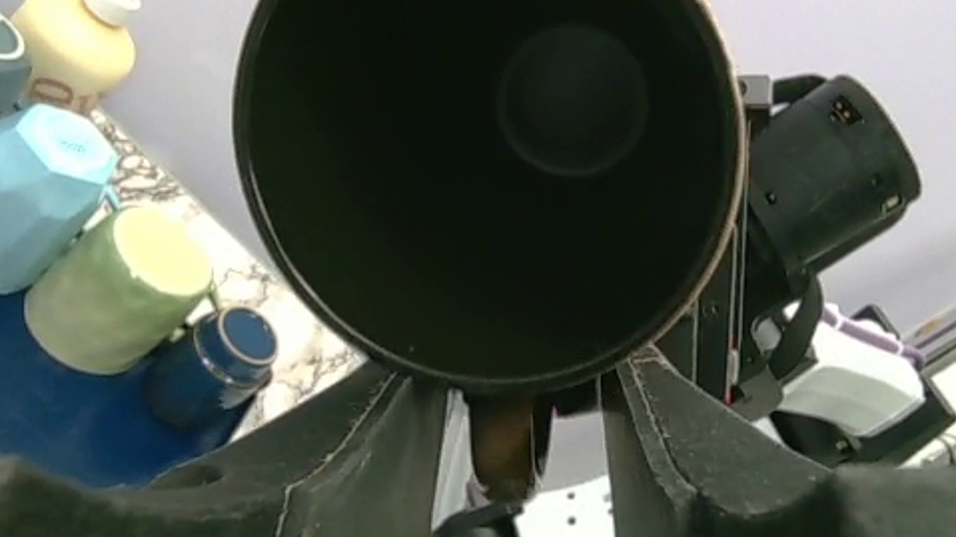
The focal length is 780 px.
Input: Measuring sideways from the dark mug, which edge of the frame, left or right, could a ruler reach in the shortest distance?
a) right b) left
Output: b
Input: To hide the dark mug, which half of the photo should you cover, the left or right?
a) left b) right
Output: a
